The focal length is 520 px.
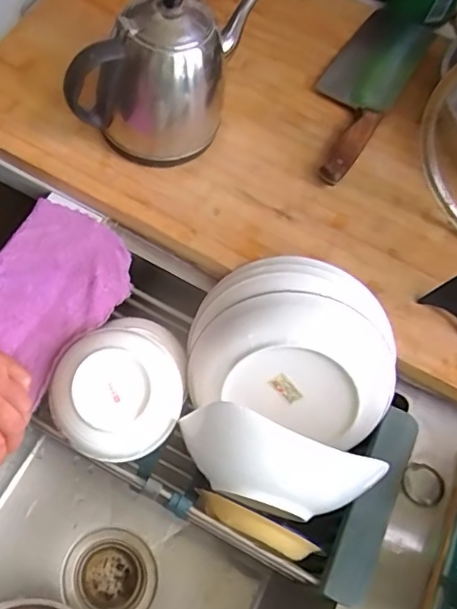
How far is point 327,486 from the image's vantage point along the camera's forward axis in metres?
0.44

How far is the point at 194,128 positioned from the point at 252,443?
0.37 metres

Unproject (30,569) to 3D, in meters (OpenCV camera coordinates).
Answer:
(-0.237, 0.319, 0.581)

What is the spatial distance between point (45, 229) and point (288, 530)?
388mm

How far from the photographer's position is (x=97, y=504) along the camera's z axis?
2.031 ft

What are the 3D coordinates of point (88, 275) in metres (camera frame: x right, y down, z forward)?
(-0.150, -0.030, 0.534)

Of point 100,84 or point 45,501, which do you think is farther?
point 45,501

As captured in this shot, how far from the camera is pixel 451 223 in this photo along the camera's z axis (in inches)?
24.68

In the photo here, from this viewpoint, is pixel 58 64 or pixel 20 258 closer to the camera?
pixel 20 258

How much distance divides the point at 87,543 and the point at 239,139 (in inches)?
20.18

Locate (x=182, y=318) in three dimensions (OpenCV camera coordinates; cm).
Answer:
(-5.6, 1.7, 58.7)

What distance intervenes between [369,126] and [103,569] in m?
0.62

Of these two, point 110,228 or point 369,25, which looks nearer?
point 110,228

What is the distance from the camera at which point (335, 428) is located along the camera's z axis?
52.2 centimetres

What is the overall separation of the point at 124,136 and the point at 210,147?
0.331ft

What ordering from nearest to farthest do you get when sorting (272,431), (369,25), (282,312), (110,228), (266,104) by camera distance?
(272,431), (282,312), (110,228), (266,104), (369,25)

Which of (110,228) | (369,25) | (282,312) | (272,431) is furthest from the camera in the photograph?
(369,25)

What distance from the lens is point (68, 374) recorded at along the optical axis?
0.46 m

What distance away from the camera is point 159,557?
1.998ft

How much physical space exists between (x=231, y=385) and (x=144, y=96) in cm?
31.5

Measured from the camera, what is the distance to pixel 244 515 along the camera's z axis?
1.529 feet

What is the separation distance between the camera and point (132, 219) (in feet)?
1.84

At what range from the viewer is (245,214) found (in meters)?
0.58
